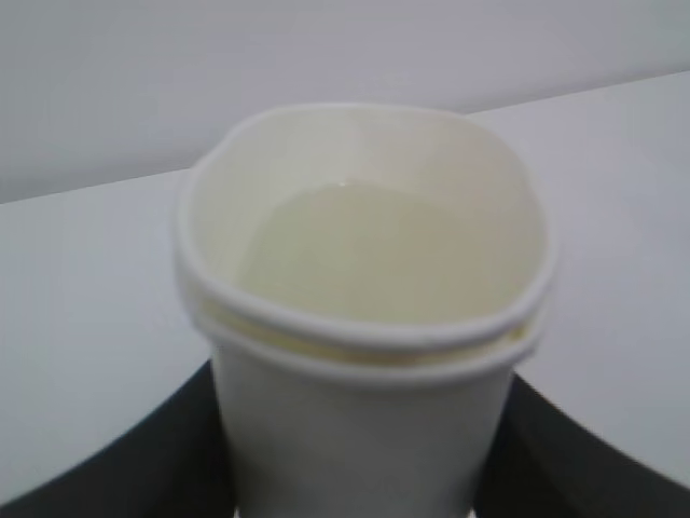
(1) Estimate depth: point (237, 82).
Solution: The camera is 37.2 centimetres from point (237, 82).
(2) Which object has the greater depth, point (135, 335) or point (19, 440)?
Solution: Point (135, 335) is the farther one.
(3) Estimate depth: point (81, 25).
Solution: 30.9 centimetres.
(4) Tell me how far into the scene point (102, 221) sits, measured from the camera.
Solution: Close to 29.6 centimetres.
